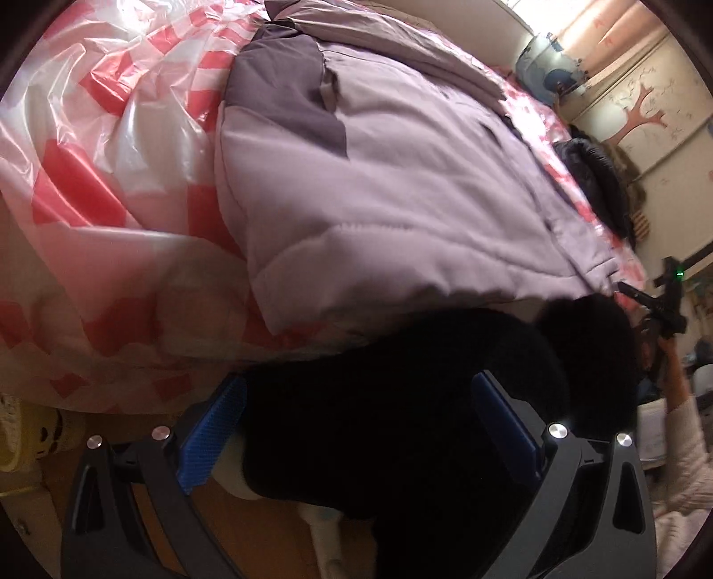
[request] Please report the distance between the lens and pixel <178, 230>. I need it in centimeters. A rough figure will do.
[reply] 10 cm.
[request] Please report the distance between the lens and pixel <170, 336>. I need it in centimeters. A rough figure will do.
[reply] 12 cm.
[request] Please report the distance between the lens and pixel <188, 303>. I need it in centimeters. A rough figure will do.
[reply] 11 cm.
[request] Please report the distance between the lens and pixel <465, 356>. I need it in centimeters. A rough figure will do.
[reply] 12 cm.
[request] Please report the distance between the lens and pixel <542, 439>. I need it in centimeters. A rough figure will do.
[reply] 6 cm.
